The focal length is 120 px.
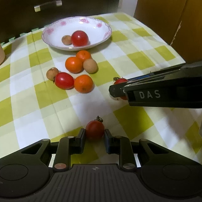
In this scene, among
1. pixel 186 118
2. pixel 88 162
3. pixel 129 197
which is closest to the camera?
pixel 129 197

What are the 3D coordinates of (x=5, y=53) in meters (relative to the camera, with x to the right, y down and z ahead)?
(-0.283, -0.148, 0.237)

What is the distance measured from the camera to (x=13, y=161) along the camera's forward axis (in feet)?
0.168

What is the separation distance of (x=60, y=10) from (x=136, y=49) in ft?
0.946

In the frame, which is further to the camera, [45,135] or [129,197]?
[45,135]

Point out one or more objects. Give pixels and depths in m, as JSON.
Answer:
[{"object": "longan", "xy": [66, 40], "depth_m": 0.235}, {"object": "big tomato", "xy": [80, 38], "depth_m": 0.224}, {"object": "flowered plate", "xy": [95, 25], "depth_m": 0.295}]

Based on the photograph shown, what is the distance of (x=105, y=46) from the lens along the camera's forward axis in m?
0.273

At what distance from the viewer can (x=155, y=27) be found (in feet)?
2.170

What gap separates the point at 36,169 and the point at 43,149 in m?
0.024

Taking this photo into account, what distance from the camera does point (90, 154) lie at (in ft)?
0.504

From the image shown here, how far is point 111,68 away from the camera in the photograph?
24.0cm

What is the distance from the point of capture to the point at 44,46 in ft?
0.845

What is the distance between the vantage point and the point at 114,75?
23.2 centimetres

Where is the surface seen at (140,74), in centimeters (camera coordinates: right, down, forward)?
(8.7, -5.9, 24.1)

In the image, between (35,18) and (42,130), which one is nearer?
(42,130)

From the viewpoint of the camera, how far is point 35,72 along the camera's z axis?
8.42 inches

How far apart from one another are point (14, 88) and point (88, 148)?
18.8cm

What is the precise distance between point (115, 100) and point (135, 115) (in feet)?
0.145
